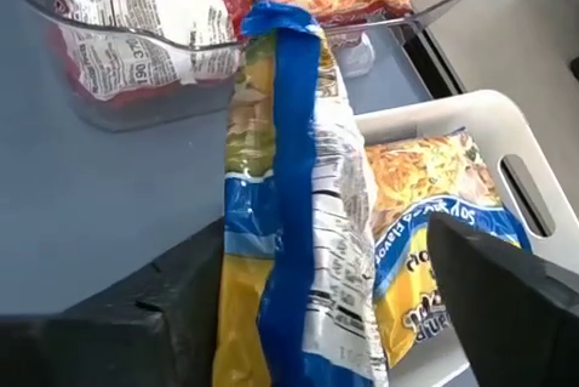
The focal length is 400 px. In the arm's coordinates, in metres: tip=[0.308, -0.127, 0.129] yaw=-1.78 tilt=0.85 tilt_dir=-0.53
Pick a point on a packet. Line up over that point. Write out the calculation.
Packet: pixel (298, 271)
Going straight down, the gripper lands at: (346, 234)
Offset right in the image ≈ -0.020 m
Offset up in the image ≈ -0.015 m
Image right, in the arm's axes = (cos(yaw), sin(yaw)) = (cos(-1.78), sin(-1.78)) = (-0.208, -0.978)
Image up, in the arm's axes = (-sin(yaw), cos(yaw)) = (0.978, -0.208)
Move = offset right × image right + offset up × image up = -0.020 × (-0.208, -0.978) + (-0.015) × (0.978, -0.208) = (-0.011, 0.023) m
Target = tip + move = (0.308, -0.127) + (-0.011, 0.023) = (0.297, -0.104) m
Length of the move = √((-0.011)² + 0.023²) = 0.025 m
Lined up to begin with (within 0.02 m)? 0.025 ≥ 0.02, so no
